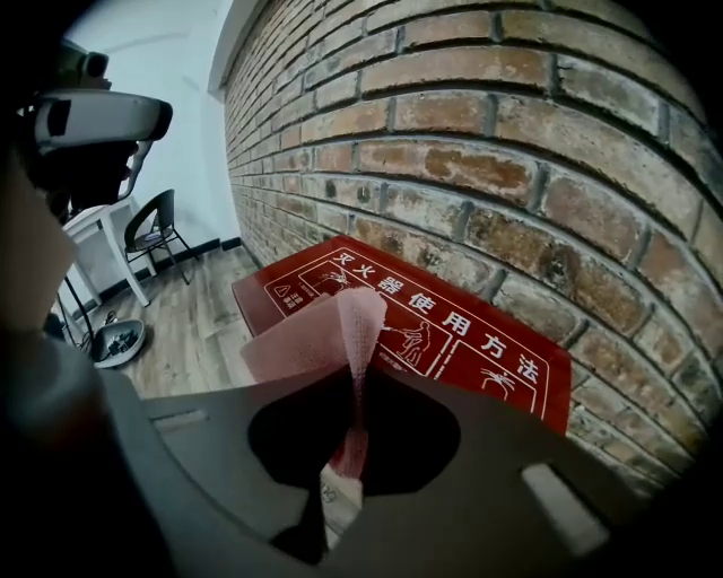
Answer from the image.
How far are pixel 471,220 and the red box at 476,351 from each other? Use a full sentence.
The direct distance between pixel 471,220 and the red box at 476,351 works out to 13.5 centimetres.
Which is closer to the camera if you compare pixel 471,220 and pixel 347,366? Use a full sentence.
Comparing pixel 471,220 and pixel 347,366, the smaller distance from the camera belongs to pixel 347,366.
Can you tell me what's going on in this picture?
A gripper holds a piece of pink cloth in front of a red box with white Chinese writing, beside a brick wall.
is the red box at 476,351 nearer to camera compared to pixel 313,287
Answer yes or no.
yes
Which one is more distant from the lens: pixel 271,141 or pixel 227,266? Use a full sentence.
Comparing pixel 271,141 with pixel 227,266, the object at greater depth is pixel 227,266.
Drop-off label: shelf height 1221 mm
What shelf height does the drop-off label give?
1221 mm
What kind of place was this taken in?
an indoor room with a wood-look floor
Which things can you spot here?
red box, pink cloth, gripper, chair, white table, brick wall, grey container
